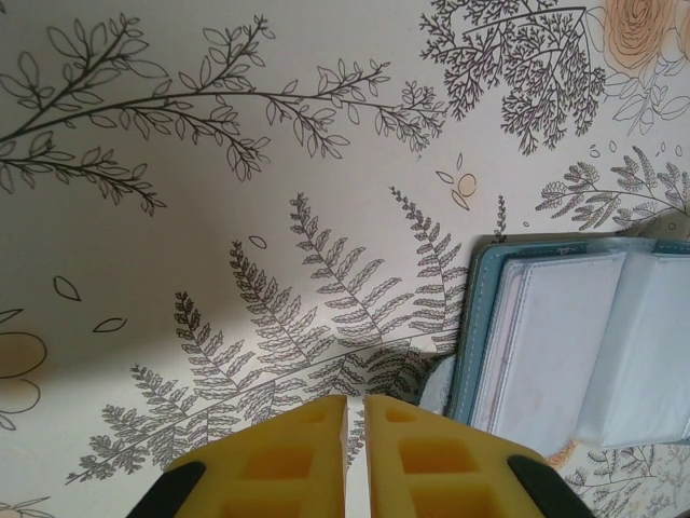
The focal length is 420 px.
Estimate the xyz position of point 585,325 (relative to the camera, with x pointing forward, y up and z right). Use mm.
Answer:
(171, -27, 98)

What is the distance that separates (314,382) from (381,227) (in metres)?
0.05

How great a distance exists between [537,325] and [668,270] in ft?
0.23

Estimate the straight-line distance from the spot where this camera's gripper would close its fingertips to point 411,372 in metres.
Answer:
0.06

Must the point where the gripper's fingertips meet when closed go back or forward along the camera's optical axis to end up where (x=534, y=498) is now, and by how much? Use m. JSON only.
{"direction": "back", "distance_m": 0.040}

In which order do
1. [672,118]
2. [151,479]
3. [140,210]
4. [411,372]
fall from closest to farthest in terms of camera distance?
[140,210] → [151,479] → [411,372] → [672,118]

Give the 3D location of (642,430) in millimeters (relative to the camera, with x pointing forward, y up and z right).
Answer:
(200, -82, 141)

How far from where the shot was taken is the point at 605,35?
0.14m

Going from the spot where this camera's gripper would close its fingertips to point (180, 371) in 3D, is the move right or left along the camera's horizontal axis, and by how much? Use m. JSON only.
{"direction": "left", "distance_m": 0.045}

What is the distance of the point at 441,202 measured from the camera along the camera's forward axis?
0.13m

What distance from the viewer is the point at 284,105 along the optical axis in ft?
0.33

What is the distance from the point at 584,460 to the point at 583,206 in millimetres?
155

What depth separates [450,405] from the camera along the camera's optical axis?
0.520 ft

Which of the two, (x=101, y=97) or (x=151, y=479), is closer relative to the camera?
(x=101, y=97)

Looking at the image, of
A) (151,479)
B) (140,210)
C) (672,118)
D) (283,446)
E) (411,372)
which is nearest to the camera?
(283,446)

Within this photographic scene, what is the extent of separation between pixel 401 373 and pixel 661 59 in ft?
0.50

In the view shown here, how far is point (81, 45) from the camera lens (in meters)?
0.08

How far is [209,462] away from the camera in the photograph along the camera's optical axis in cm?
6.4

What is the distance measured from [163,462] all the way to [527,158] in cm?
14.5

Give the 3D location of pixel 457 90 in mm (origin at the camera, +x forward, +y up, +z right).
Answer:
(120, 49, 31)

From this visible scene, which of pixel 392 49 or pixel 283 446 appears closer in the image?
pixel 283 446

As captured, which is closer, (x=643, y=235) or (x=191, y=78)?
(x=191, y=78)

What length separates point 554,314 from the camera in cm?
15.9

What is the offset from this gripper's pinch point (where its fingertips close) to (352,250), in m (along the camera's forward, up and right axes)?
(0.026, 0.037, -0.001)

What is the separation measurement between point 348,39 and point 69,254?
3.15 inches

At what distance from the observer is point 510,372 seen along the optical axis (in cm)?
15.9

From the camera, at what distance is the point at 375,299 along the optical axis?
129 mm
